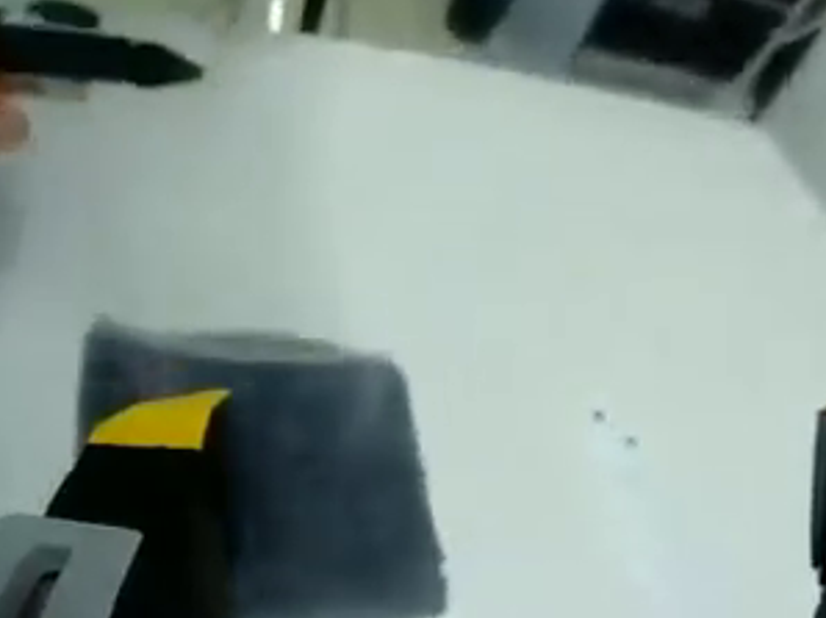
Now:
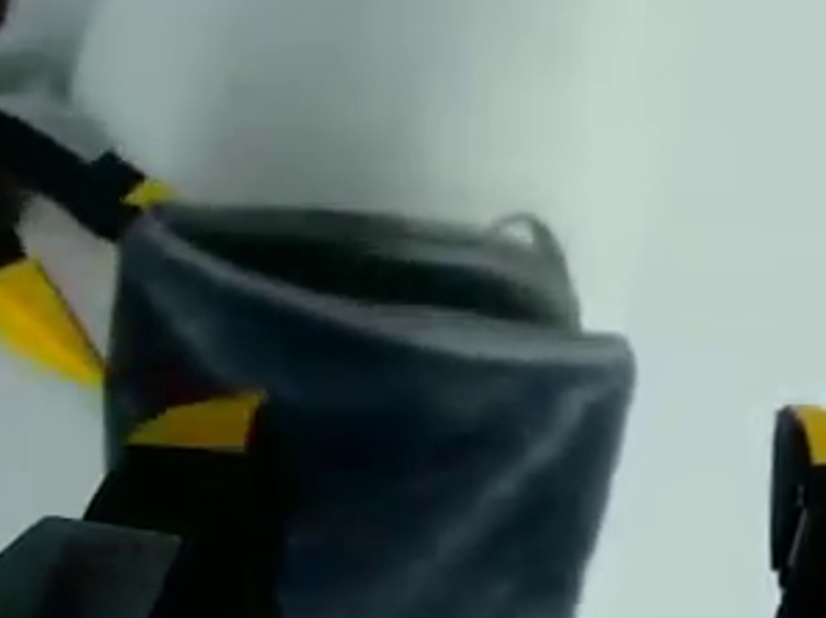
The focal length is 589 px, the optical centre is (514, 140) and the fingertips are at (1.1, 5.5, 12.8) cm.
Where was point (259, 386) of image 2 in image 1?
[216, 390]
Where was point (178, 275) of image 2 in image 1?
[128, 336]
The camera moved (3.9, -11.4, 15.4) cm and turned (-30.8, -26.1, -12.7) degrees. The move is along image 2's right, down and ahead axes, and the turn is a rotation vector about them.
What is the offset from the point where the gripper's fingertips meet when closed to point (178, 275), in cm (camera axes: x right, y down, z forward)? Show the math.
Same point in image 1: (128, 336)
Lens distortion: too large to triangulate
Depth ≈ 15.9 cm
Right of the camera ≈ -10.5 cm
Down from the camera ≈ 4.2 cm
Offset = (right, down, depth) − fingertips = (-10.5, 4.2, 15.9) − (1.1, 5.5, 12.8) = (-11.6, -1.3, 3.1) cm
Is that point where the fingertips would close? no
